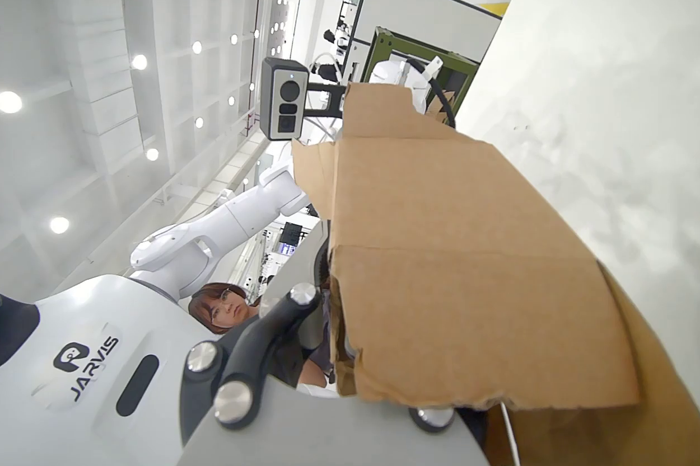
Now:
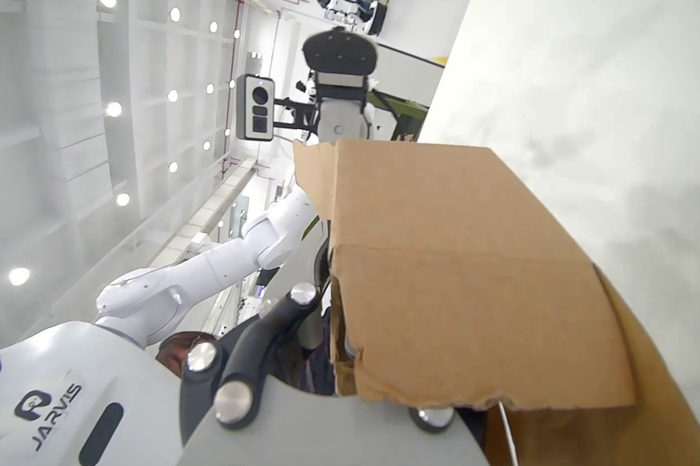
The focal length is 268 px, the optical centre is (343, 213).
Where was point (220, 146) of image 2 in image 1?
[245, 102]
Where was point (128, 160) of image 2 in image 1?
[156, 115]
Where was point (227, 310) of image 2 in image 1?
[251, 263]
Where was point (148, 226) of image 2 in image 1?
[177, 181]
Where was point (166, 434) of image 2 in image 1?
hidden
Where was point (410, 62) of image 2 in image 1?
[453, 9]
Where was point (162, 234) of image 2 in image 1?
[190, 189]
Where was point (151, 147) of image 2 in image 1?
[177, 101]
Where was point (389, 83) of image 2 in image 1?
[427, 31]
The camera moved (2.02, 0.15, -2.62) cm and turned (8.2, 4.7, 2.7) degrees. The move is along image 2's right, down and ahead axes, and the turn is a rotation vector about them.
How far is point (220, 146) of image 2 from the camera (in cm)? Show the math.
Match in image 1: (245, 102)
Lens distortion: small
Without the rotation = (245, 102) rotated by (-8.2, -4.7, -2.7) degrees = (220, 147)
Disparity in y = 147 - 146 = 1 px, too small to triangulate
Estimated depth ≈ 699.7 cm
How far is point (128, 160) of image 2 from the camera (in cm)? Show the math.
Match in image 1: (156, 115)
Lens distortion: too large to triangulate
Estimated depth ≈ 443.4 cm
